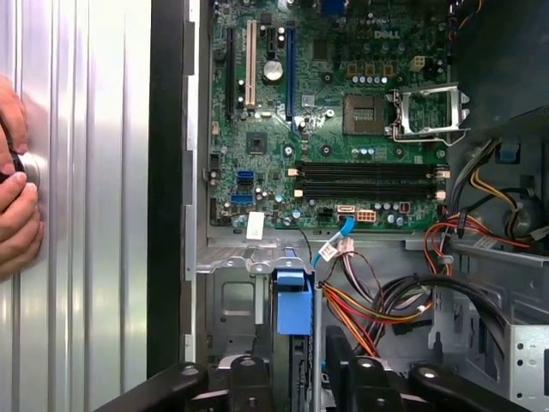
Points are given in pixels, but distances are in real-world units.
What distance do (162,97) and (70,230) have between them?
25.3 cm

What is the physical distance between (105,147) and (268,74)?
0.193m

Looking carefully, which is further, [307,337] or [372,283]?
[372,283]

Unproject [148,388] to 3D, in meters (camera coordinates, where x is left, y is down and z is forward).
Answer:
(0.035, 0.049, 0.093)

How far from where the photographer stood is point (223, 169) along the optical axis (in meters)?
0.348

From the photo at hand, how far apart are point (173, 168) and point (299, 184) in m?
0.168

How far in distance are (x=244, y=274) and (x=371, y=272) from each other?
134 millimetres

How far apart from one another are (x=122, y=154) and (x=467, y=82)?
0.361 m

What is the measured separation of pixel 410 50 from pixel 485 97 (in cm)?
9.5

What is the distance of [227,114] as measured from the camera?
0.345 metres

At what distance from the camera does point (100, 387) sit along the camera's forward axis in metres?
0.368

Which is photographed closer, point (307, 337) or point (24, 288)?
point (307, 337)

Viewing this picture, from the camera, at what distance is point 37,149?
367 millimetres

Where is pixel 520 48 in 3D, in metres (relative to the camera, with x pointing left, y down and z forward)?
(-0.187, -0.123, 0.256)

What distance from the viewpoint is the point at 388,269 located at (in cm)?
36.1

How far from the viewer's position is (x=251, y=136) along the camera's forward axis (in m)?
0.347

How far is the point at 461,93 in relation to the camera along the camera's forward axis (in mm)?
323

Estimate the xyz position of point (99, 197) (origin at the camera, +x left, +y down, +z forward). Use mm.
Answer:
(192, -14, 368)

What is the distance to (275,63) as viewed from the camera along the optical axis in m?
0.342

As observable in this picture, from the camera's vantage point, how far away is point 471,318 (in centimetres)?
35.3
